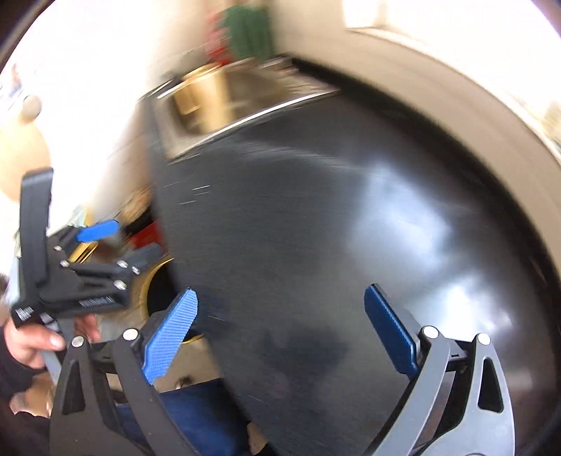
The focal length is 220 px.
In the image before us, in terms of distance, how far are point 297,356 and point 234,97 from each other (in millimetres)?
766

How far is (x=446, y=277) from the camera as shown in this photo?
21.9cm

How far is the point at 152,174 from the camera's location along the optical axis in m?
0.365

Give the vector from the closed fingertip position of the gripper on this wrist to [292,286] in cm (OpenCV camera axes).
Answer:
(1.1, 2.7, 11.1)

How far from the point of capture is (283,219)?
28.3 centimetres

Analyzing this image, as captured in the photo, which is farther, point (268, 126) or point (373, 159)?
point (268, 126)

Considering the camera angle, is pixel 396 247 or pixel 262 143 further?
pixel 262 143

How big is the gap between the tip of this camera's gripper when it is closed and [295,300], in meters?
0.112

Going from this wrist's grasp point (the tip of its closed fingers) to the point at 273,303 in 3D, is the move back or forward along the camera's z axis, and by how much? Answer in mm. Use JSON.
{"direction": "forward", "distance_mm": 104}

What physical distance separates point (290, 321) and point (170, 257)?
0.603ft

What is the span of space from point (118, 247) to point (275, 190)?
1.229m

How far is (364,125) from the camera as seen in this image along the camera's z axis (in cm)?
36.9

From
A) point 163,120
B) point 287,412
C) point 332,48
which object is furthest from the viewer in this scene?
point 163,120

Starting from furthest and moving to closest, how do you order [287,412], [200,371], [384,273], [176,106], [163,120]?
[200,371], [176,106], [163,120], [384,273], [287,412]

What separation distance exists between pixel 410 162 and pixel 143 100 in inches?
36.89

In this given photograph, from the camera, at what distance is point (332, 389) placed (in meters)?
0.180

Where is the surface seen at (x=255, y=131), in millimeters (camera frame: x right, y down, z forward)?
(-52, -189, 383)

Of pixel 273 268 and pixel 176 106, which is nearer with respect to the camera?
pixel 273 268

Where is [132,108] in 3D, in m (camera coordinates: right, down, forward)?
(-0.674, -0.547, 0.684)

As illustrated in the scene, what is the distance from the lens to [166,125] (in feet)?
1.456

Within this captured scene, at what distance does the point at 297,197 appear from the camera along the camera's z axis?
0.298m

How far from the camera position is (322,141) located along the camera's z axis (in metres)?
0.351

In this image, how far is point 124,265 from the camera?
142 millimetres

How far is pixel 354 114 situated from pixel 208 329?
0.464 m

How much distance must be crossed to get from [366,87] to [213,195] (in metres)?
0.425

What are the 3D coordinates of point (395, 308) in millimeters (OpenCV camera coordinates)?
(52, 36, 85)

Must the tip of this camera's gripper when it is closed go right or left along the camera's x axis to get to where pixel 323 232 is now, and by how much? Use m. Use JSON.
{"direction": "right", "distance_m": 0.052}
